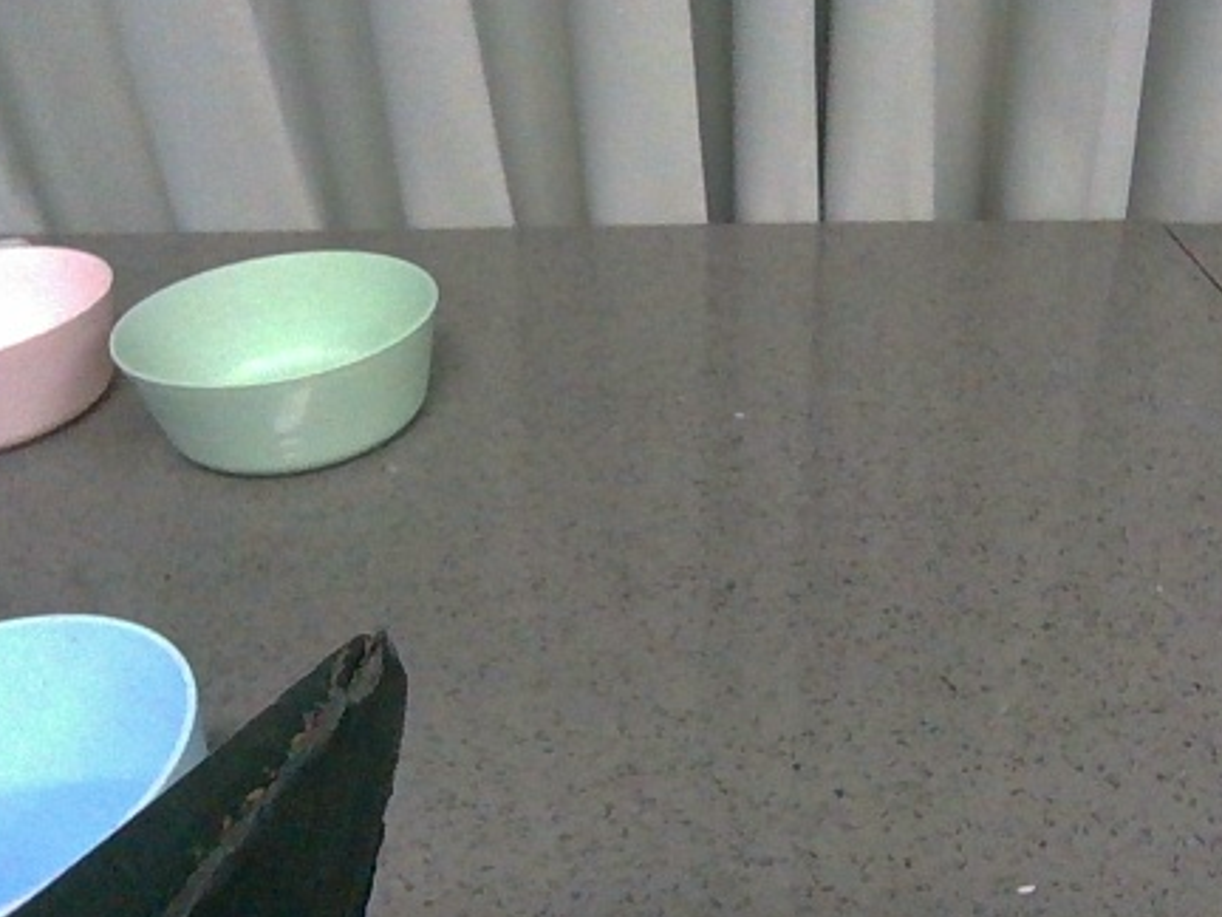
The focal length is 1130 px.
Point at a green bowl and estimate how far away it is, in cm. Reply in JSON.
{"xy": [258, 360], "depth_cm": 47.4}
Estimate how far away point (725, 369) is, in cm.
48.2
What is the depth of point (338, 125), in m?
0.636
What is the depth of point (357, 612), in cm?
34.3
